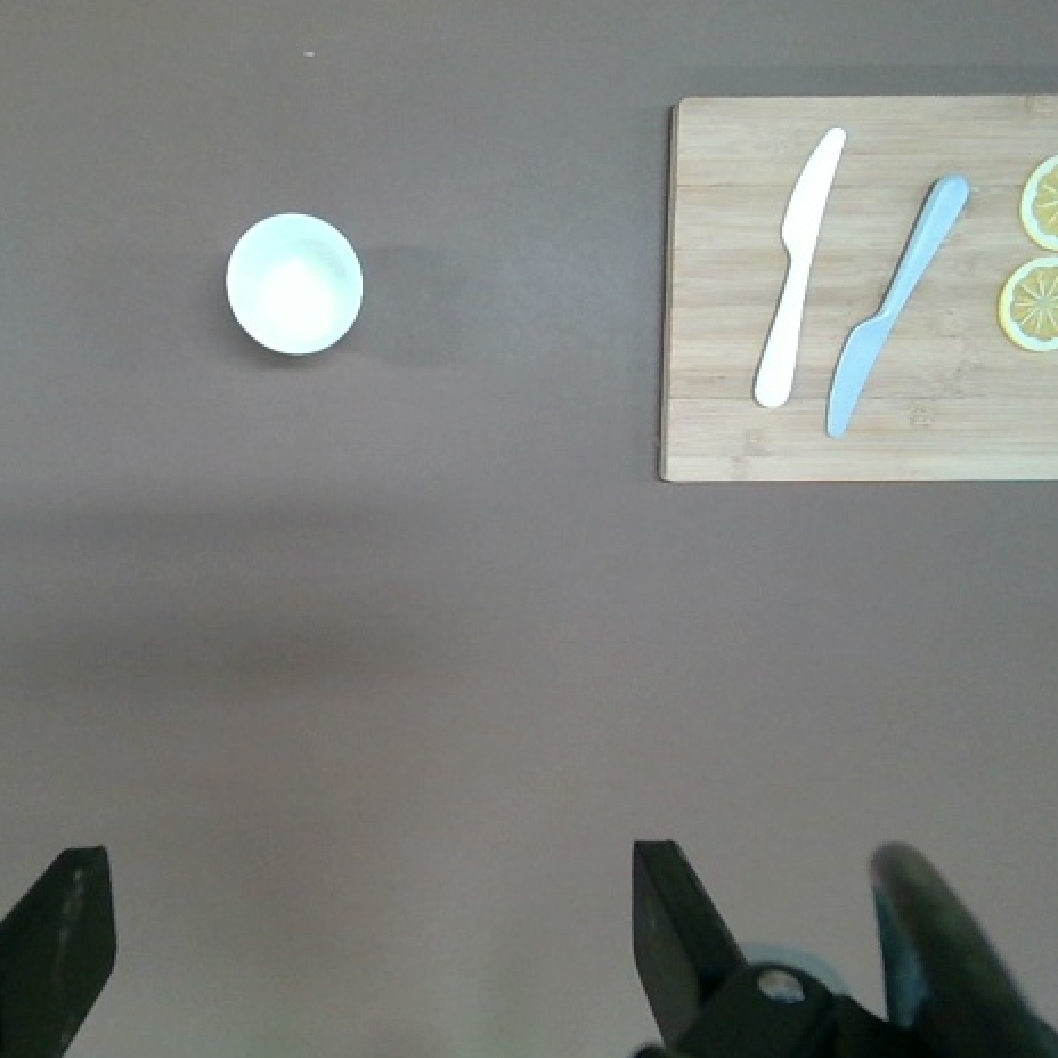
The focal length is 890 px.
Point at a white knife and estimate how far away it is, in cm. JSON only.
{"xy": [812, 190], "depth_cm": 54.8}
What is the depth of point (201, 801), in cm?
63.3
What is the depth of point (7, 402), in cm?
58.2
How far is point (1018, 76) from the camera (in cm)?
54.7
